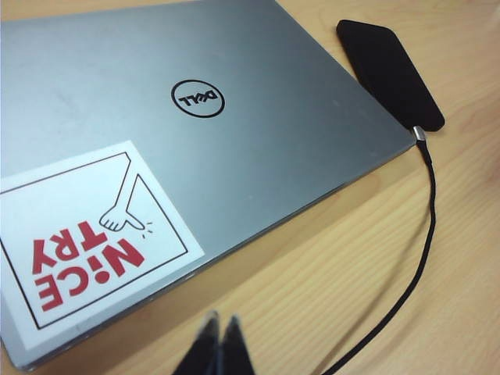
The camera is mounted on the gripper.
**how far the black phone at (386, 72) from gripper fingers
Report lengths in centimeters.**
36.8 centimeters.

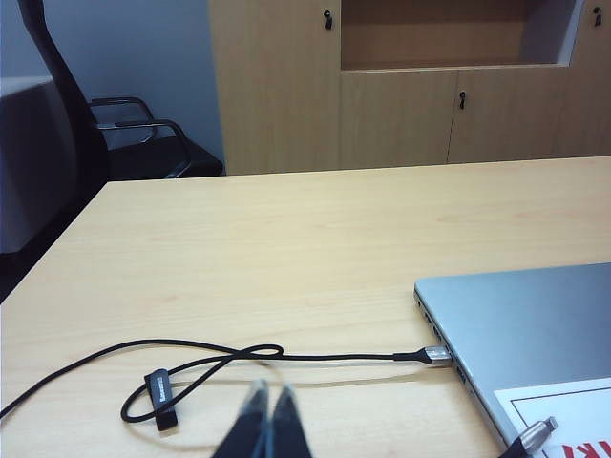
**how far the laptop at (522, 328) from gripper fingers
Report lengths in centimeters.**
29.1 centimeters.

